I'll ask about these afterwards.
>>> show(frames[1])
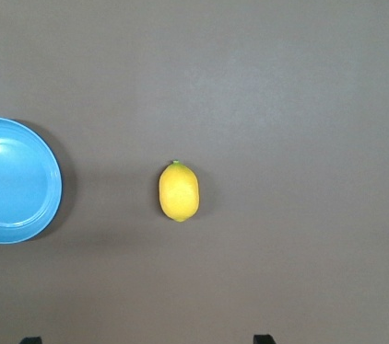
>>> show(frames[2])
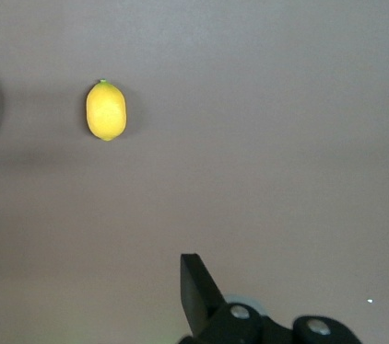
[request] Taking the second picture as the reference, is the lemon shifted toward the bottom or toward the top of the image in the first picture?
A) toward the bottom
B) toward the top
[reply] A) toward the bottom
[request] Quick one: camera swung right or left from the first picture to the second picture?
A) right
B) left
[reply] A) right
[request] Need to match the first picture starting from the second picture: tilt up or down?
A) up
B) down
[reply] A) up
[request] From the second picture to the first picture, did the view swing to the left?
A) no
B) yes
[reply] B) yes
